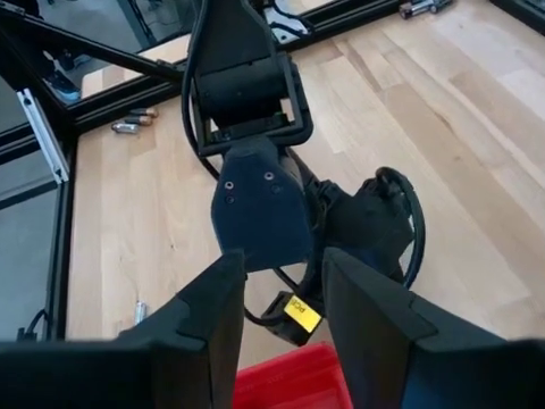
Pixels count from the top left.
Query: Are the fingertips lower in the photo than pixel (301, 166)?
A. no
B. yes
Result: B
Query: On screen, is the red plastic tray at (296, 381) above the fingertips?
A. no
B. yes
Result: A
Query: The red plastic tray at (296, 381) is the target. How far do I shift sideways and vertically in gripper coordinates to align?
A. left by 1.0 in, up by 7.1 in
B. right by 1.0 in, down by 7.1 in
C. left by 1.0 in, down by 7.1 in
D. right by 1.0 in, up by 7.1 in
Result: B
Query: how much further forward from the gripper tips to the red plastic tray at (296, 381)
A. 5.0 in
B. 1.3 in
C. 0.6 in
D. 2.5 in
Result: A
